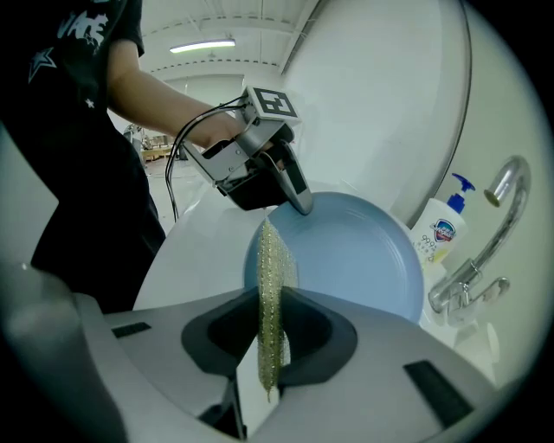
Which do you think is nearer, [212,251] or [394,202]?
[212,251]

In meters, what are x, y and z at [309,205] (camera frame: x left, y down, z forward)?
(-0.051, -0.025, 0.183)

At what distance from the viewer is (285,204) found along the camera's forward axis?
7.35 inches

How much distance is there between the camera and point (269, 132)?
0.127 meters

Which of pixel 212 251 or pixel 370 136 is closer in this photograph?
pixel 212 251

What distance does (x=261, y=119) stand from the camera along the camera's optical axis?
12.1cm

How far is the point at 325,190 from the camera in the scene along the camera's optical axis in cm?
45.7

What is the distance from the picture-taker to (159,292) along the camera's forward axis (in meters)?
0.130

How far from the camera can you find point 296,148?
3.604 ft

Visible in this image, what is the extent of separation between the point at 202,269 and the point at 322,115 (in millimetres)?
1023

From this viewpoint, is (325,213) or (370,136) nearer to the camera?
(325,213)

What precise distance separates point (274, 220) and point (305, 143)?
1049mm

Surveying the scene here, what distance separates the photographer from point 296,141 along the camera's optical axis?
3.500 feet

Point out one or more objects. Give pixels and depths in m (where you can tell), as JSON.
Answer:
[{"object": "thin yellow-green scrubber", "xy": [272, 293], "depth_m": 0.096}, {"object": "plate", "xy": [356, 260]}]

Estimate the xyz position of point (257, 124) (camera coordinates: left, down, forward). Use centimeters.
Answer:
(1.8, -10.7, 12.1)

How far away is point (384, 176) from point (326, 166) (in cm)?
38.7

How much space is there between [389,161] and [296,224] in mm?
385

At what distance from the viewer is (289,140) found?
14.7cm
